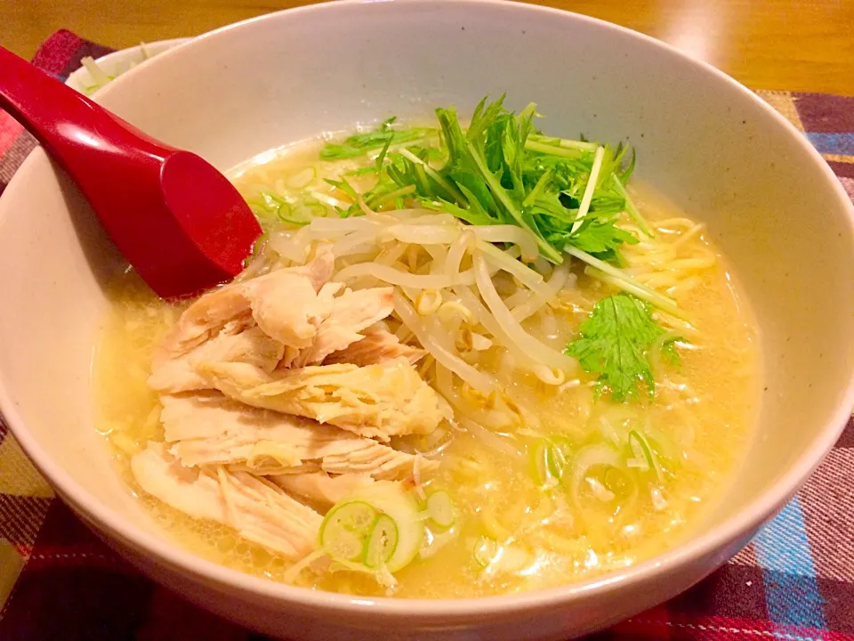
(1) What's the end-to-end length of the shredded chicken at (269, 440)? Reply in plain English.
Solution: 6 centimeters.
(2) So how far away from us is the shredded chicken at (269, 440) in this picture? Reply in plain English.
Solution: Somewhere near 21 centimeters.
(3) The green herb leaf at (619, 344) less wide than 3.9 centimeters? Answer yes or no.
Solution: yes
